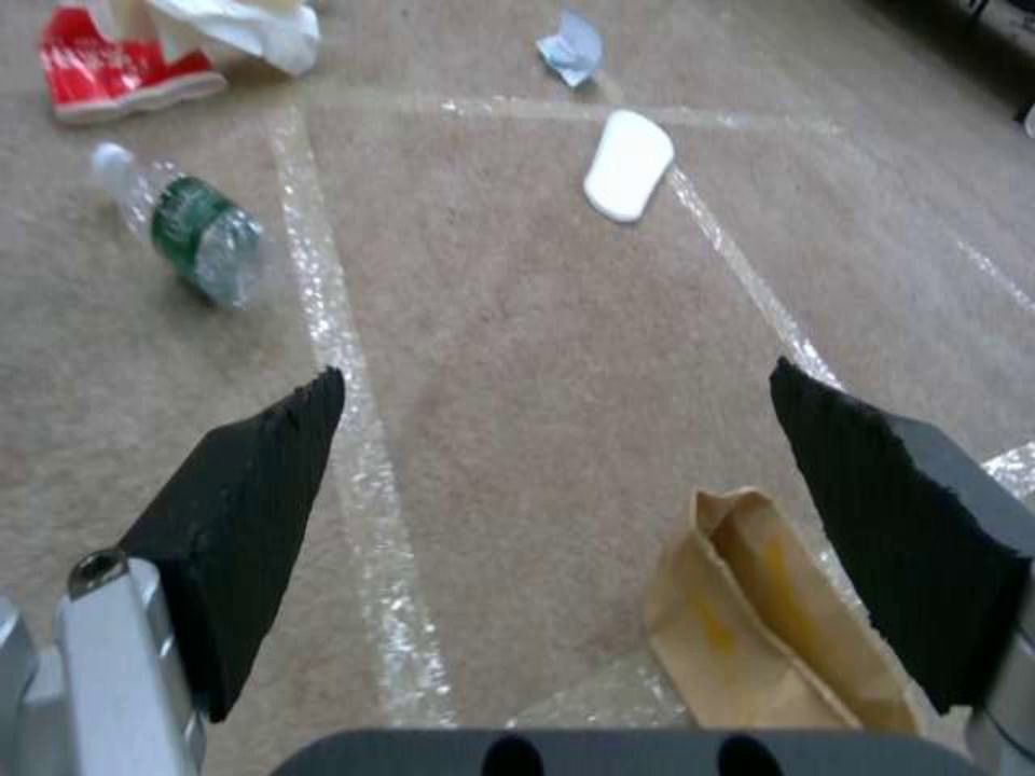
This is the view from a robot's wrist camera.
From the viewpoint of this photo, the bottle is 16.1 inches away.
Taking its longest dimension, the bottle measures about 6.7 inches.
